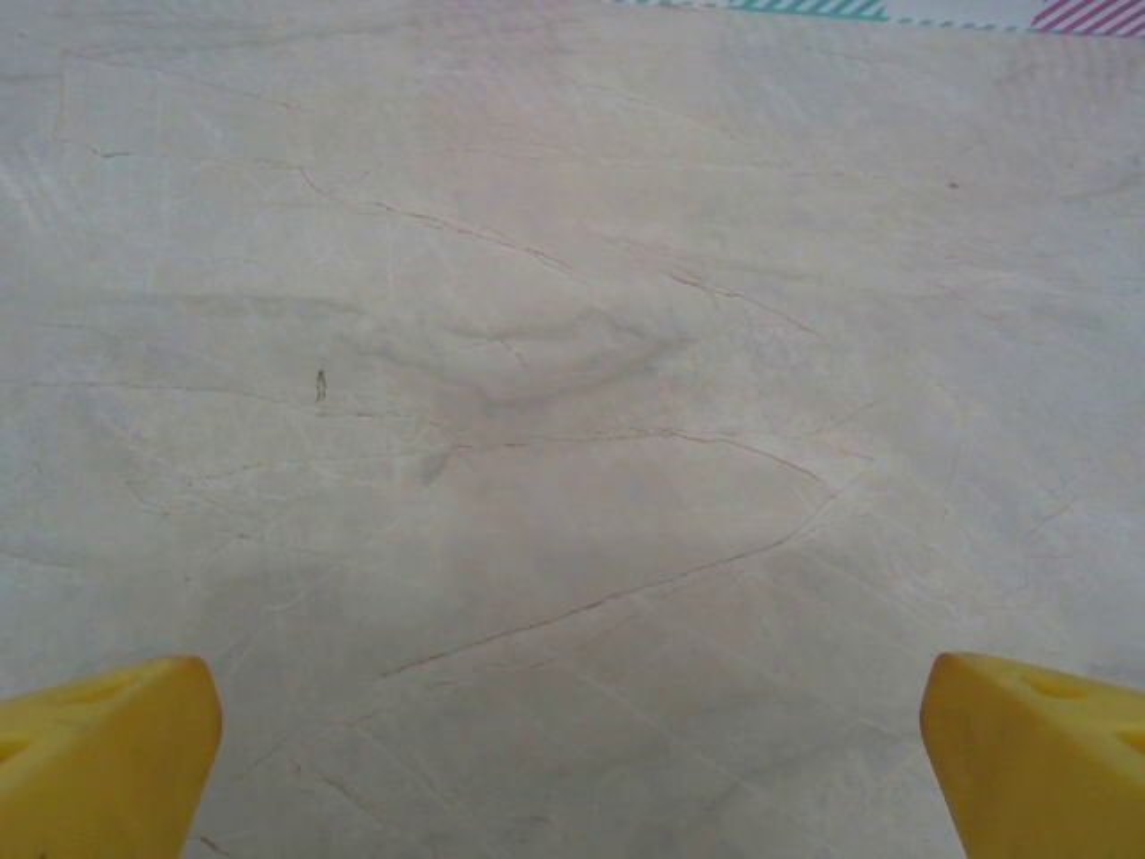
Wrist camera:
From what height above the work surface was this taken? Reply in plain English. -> The camera is 5.9in above the work surface.
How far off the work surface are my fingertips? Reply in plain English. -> The fingertips are 2.1in off the work surface.
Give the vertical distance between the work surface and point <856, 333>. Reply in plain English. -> Point <856, 333> is 0.0in above the work surface.
